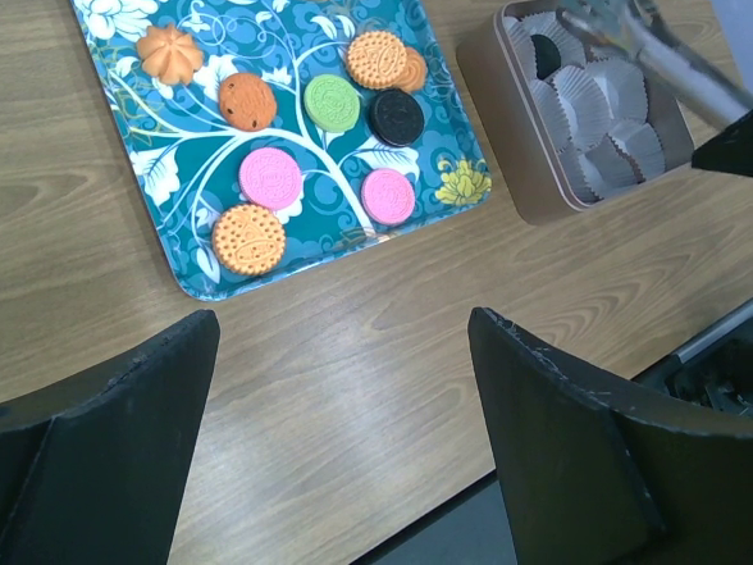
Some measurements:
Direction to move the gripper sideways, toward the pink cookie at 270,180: left.
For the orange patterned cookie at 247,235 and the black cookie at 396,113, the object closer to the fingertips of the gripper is the orange patterned cookie.
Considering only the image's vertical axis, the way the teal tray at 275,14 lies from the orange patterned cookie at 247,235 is up.
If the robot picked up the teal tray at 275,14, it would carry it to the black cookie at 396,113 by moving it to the right in the frame.
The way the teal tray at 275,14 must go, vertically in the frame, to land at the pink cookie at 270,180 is down.
